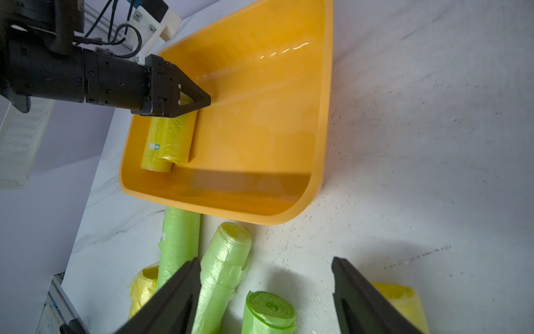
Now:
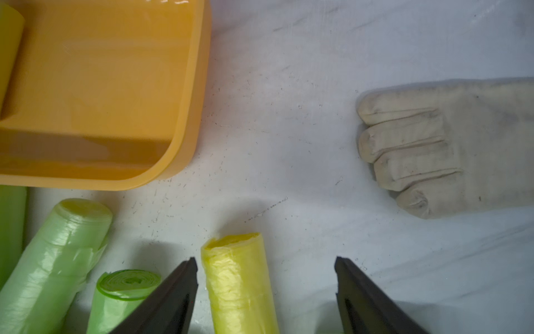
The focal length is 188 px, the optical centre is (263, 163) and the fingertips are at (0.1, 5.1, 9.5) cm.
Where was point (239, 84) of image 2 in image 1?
[363, 107]
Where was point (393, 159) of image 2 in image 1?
out of view
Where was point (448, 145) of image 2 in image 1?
out of view
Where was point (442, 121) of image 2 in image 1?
out of view
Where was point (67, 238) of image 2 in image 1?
[226, 255]
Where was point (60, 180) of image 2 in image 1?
[224, 210]
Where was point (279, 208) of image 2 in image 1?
[436, 258]
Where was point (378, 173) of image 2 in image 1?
out of view
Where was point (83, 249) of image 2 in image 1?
[235, 267]
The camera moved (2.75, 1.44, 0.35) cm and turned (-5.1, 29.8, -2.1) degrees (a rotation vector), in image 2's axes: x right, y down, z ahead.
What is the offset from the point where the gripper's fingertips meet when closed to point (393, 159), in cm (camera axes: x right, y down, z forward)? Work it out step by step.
In image 1: out of view, so can't triangulate
Estimated depth ≈ 20.8 cm
Right of the camera = (x - centre x) * depth / focal length = (393 - 263) * 20.8 / 188 = 14.4 cm
Down from the camera = (y - centre y) * depth / focal length = (159 - 163) * 20.8 / 188 = -0.4 cm
Offset = (right, down, depth) - fingertips = (14.4, -0.4, 20.8) - (0.1, 5.1, 9.5) = (14.3, -5.5, 11.3) cm
Between the fingers? no
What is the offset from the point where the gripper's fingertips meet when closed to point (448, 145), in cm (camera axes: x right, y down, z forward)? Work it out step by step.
In image 1: out of view, so can't triangulate
Estimated depth ≈ 21.0 cm
Right of the camera = (x - centre x) * depth / focal length = (448 - 263) * 21.0 / 188 = 20.7 cm
Down from the camera = (y - centre y) * depth / focal length = (145 - 163) * 21.0 / 188 = -2.0 cm
Offset = (right, down, depth) - fingertips = (20.7, -2.0, 21.0) - (0.1, 5.1, 9.5) = (20.6, -7.1, 11.5) cm
Between the fingers? no
